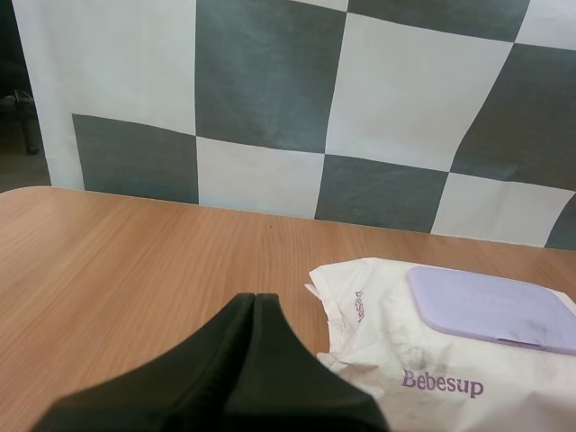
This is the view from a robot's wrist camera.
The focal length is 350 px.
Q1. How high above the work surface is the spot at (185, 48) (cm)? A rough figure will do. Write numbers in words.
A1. eighteen centimetres

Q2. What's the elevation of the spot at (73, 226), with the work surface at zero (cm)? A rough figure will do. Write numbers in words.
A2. zero centimetres

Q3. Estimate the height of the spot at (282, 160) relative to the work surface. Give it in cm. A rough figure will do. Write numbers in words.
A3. seven centimetres

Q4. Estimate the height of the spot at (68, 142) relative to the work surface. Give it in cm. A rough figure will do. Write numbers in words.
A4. six centimetres

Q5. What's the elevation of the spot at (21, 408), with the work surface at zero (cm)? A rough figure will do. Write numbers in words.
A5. zero centimetres

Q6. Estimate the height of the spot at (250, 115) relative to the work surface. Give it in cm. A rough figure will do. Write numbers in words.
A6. twelve centimetres

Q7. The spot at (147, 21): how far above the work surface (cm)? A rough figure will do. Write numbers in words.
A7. twenty-one centimetres

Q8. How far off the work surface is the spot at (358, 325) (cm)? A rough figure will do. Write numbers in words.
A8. five centimetres

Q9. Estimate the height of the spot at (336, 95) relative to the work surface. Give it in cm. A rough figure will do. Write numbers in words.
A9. sixteen centimetres

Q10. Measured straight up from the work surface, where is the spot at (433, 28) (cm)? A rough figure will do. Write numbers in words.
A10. twenty-three centimetres

